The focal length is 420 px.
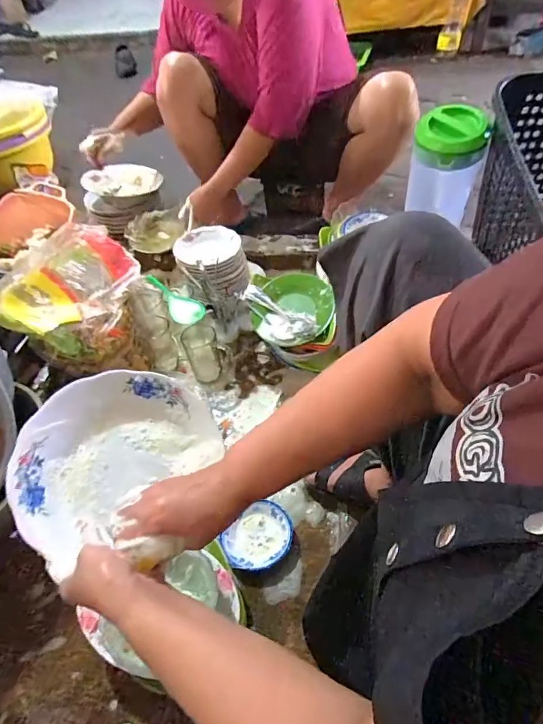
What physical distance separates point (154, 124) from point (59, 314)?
0.702 m

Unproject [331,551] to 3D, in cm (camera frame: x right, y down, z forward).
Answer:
(10.2, 32.4, 68.9)

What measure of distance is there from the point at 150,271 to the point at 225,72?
505 mm

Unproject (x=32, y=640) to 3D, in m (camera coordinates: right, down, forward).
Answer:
(-0.372, 0.436, 0.630)

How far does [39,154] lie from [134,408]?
1.643m

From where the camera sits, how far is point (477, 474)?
0.715ft

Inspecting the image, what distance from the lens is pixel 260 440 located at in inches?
15.31

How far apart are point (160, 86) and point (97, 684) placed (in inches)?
46.93

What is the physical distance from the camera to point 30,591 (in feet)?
2.250

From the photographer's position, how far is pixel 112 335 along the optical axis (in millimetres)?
910

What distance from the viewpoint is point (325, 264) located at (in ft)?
1.672

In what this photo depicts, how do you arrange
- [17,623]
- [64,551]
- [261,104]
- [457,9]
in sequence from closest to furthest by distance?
[64,551], [17,623], [261,104], [457,9]

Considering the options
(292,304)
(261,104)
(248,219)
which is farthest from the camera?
(248,219)

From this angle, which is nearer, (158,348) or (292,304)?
(292,304)

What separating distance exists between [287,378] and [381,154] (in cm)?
62.7

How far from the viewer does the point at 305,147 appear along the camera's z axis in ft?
3.940

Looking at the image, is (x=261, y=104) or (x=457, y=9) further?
(x=457, y=9)

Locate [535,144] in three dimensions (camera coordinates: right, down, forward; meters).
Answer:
(0.588, -0.476, 0.983)

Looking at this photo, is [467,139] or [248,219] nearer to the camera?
[467,139]

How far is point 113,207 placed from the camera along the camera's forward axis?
4.146 ft

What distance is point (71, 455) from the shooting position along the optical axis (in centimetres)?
45.2

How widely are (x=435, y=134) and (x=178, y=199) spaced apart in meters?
1.281

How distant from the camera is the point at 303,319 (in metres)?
0.874
